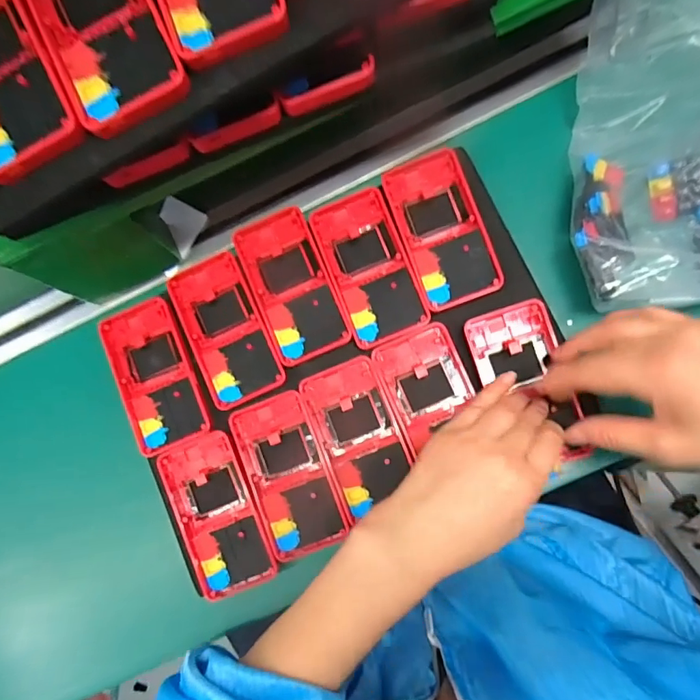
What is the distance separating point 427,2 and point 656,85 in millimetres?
230

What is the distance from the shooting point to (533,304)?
37.5 cm

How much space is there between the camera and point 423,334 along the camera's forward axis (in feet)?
1.272

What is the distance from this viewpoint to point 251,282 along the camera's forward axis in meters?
0.415

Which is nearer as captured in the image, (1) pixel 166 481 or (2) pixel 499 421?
(2) pixel 499 421

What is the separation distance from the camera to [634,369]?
10.85 inches

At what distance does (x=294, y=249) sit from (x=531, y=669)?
1.134 ft

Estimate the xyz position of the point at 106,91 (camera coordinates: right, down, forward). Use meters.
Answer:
(-0.133, -0.139, 0.285)

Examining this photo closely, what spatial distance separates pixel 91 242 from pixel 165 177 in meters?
0.077

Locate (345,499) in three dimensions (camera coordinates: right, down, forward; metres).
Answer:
(-0.003, 0.116, 0.366)

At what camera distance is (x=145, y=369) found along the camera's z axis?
42.4 centimetres

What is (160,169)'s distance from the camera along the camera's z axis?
1.093 feet

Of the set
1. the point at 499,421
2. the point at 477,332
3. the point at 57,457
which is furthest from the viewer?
the point at 57,457

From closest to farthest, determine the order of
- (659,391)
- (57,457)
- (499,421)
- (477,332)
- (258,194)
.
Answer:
(659,391), (499,421), (477,332), (258,194), (57,457)

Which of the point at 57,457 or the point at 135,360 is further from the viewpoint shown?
the point at 57,457

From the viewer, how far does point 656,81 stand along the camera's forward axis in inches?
16.23

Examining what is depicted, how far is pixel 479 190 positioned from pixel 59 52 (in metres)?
0.293

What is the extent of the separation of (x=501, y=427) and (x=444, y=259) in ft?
0.494

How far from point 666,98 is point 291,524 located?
1.467ft

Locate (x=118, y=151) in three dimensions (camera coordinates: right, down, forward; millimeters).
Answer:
(-133, -112, 298)

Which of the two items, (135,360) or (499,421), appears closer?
(499,421)

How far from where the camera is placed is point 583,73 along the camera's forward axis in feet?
1.307

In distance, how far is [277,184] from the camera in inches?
19.01
